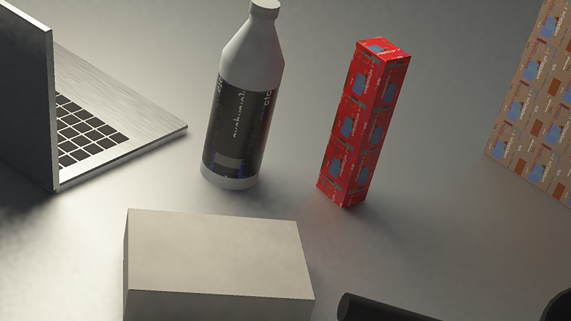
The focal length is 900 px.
Kindly provide the distance between the box at <213, 269> and the point at <343, 137>.
Options: 24.1 centimeters | 15.7 centimeters

24.1 centimeters

In this picture, how far from the camera is the point at <208, 78>?
Options: 254.2 centimeters | 117.7 centimeters

117.7 centimeters

farther from camera: the bottle at <244, 100> than the point at <104, 92>?
Options: Yes | No

No

Does the camera see the point at <55, 147> at a greater distance than the point at <509, 93>?
Options: No | Yes

No

